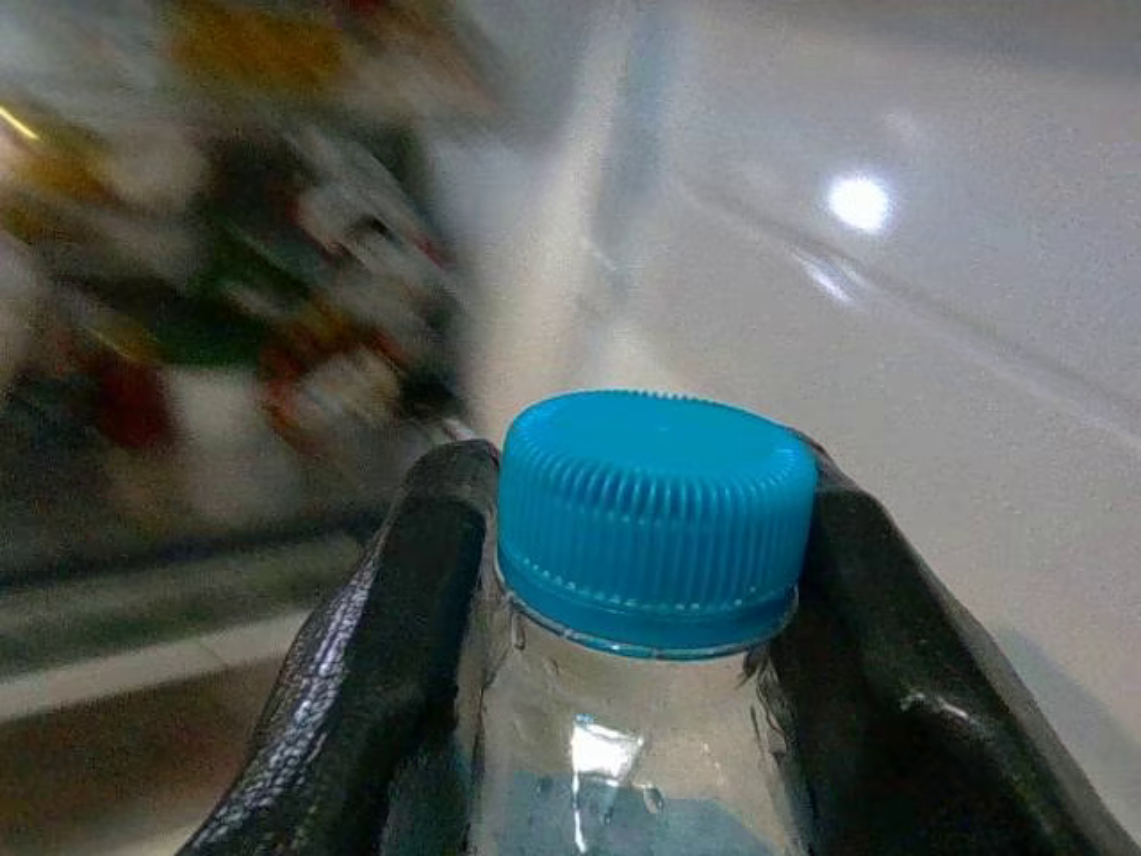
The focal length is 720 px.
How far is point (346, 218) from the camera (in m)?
0.594
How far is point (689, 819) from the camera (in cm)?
7.1
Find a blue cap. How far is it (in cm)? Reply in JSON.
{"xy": [655, 512], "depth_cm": 5.9}
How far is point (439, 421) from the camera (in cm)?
62.1
